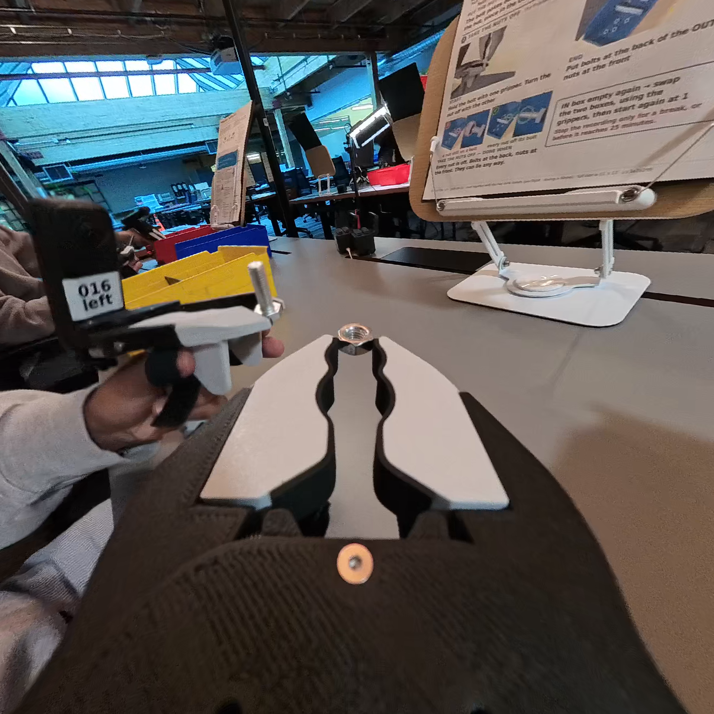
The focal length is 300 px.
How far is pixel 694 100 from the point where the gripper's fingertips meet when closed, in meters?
0.339

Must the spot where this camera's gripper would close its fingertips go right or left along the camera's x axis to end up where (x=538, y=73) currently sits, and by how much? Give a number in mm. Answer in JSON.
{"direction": "right", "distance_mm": 185}

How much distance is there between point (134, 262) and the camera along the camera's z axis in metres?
0.935

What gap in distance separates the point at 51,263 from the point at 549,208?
0.429 m

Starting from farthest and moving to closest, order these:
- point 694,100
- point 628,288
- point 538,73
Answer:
point 628,288 > point 538,73 > point 694,100

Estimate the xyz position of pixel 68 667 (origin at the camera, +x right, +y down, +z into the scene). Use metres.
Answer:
(-0.041, 0.044, 0.042)

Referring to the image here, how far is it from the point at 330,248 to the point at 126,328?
2.730 ft

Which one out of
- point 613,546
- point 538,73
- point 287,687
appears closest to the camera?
point 287,687

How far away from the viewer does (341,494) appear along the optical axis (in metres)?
0.235

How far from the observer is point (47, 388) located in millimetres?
872

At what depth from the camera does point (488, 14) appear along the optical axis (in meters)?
0.341

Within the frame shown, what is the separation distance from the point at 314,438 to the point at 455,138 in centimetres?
44.1

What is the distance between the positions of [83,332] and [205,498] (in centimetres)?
21.7

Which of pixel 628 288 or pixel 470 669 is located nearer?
pixel 470 669

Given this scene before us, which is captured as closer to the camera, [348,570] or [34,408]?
[348,570]

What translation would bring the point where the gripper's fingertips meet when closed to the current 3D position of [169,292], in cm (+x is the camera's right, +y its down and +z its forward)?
(-29.8, -9.5, 33.0)

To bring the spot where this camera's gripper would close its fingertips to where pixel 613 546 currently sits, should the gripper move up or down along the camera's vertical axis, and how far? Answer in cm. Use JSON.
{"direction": "down", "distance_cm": 11.7}

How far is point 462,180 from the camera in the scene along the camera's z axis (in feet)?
1.226

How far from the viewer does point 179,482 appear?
0.067 metres

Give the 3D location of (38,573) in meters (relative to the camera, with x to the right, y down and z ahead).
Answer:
(-0.321, 0.219, 0.302)

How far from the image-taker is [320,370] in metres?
0.105

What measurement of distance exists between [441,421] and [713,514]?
22.0 centimetres

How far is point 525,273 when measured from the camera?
1.582ft

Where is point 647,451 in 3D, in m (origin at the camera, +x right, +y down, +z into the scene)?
(0.208, 0.068, 0.215)

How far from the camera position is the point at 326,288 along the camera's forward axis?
633mm

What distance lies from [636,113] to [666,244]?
277.8 cm

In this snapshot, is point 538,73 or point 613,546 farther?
point 538,73
